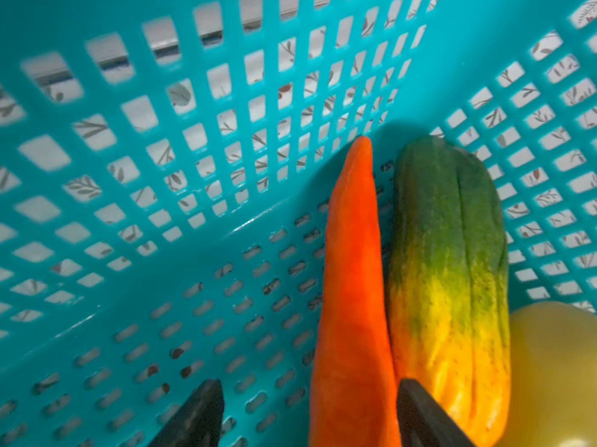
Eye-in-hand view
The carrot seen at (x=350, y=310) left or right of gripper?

right

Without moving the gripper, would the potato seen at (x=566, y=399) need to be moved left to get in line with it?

yes

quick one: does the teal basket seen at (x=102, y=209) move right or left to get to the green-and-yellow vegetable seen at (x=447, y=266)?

right

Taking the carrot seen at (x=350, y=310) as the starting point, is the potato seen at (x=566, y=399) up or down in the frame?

down

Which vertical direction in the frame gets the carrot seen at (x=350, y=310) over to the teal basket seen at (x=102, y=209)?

up

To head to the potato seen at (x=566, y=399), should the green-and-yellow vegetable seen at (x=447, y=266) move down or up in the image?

down

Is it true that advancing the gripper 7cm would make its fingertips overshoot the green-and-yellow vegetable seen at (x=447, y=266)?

yes

